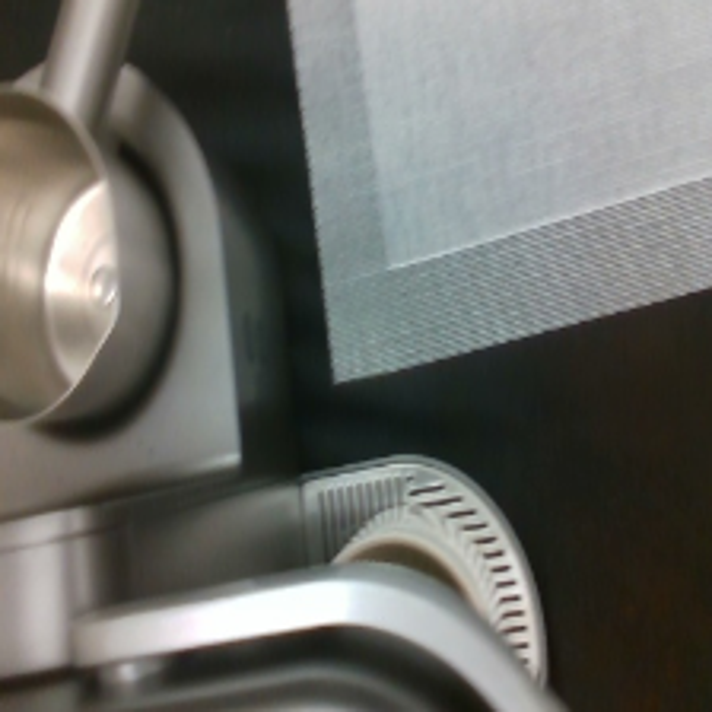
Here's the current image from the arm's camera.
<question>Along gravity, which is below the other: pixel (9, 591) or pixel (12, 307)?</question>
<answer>pixel (12, 307)</answer>
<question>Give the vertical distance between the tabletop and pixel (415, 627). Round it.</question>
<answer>29 centimetres</answer>
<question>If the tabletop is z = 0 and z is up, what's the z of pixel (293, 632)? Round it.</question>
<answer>29 centimetres</answer>
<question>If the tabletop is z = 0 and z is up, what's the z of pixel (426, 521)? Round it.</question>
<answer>4 centimetres</answer>
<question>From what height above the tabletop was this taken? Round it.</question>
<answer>47 centimetres</answer>
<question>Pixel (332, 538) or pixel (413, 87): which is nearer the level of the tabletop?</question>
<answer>pixel (413, 87)</answer>
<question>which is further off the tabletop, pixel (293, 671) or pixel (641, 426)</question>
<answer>pixel (293, 671)</answer>
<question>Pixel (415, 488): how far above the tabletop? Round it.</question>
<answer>2 centimetres</answer>
